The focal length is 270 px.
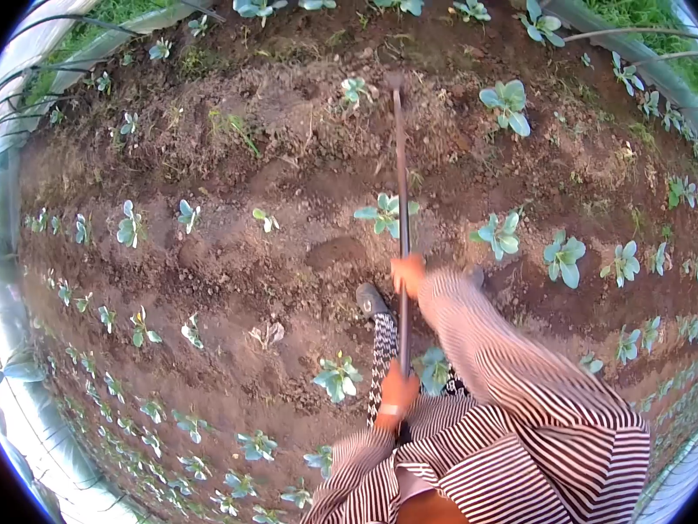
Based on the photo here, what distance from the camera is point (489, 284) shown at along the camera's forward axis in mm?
1075

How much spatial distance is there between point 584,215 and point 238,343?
1904 mm

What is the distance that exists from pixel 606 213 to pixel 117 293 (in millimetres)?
2978

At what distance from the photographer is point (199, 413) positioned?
52.41 inches

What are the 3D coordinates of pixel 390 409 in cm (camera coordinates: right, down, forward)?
(7.1, 26.5, 42.3)

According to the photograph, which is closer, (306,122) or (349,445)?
(349,445)

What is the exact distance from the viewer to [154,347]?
4.324ft

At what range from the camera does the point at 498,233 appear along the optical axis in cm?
94.6

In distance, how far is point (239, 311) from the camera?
1244 mm

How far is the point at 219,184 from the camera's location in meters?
1.164

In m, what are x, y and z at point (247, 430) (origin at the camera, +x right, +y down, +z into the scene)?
(-0.597, 0.979, 1.245)

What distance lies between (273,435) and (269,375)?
0.382 m

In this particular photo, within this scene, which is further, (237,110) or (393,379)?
(237,110)

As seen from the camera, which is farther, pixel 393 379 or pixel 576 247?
pixel 576 247

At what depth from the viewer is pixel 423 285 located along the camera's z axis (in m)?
0.508

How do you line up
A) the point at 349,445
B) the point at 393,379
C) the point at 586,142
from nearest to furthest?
the point at 349,445 → the point at 393,379 → the point at 586,142

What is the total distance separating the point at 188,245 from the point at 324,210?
2.425 feet

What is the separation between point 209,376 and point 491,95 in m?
2.024

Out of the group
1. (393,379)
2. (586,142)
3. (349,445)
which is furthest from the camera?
(586,142)

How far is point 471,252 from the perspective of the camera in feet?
3.371

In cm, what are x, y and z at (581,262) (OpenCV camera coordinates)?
(118.6, 2.2, 98.3)

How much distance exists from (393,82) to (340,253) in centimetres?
78.1

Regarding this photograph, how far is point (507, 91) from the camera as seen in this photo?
77.6cm
